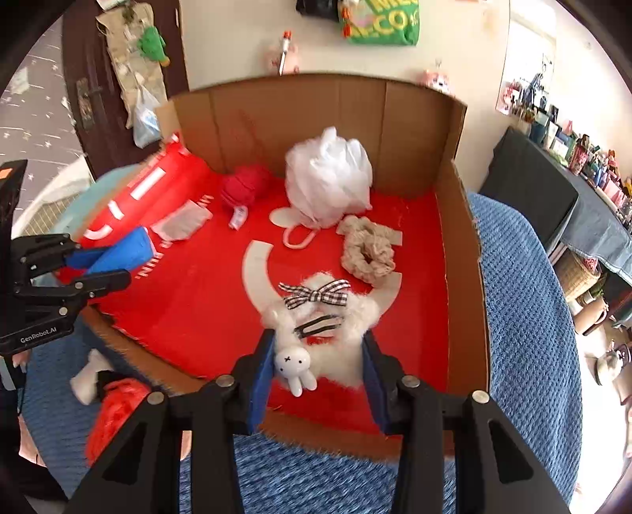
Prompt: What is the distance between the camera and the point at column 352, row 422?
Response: 125 millimetres

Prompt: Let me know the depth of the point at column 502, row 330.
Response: 163 millimetres

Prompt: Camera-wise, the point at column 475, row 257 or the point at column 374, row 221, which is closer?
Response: the point at column 475, row 257

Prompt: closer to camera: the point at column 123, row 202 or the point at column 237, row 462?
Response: the point at column 237, row 462

